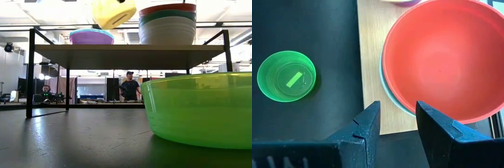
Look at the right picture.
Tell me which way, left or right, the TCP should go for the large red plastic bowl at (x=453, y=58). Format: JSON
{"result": "right"}
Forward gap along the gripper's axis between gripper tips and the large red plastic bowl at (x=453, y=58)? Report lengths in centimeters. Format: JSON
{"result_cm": 12.4}
